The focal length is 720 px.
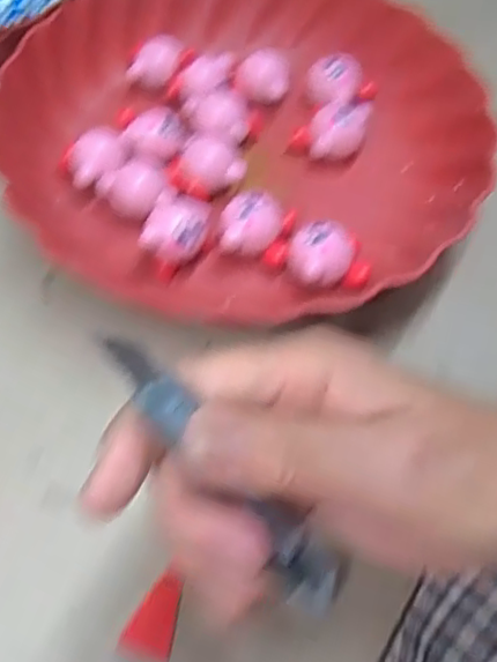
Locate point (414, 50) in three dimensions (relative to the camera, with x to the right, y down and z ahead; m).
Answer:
(0.091, -0.155, 0.394)

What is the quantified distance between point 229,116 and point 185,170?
0.146 feet

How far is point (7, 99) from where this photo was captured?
347 mm

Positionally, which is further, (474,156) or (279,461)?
(474,156)

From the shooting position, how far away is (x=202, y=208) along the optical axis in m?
0.34

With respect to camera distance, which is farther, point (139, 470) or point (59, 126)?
point (59, 126)

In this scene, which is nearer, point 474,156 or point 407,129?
point 474,156

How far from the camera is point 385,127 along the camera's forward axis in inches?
16.11

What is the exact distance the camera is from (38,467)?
304 millimetres

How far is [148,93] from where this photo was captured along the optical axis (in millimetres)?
405

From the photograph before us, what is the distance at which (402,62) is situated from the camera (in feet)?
1.31

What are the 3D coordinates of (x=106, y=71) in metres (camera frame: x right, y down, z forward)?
(-0.084, -0.157, 0.410)

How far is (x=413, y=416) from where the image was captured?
0.20 meters

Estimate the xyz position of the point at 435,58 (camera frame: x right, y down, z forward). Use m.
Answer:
(0.100, -0.147, 0.387)

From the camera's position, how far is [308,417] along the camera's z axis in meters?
0.20

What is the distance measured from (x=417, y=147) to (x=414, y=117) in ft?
0.06

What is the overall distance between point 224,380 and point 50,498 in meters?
0.13

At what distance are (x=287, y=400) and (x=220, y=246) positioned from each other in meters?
0.15

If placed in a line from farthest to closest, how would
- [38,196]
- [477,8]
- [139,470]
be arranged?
[477,8] → [38,196] → [139,470]

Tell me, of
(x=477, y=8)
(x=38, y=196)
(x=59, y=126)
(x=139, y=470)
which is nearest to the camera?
(x=139, y=470)

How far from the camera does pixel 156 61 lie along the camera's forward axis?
40.4 cm

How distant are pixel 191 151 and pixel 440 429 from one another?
0.703 feet

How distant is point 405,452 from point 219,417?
4.9cm
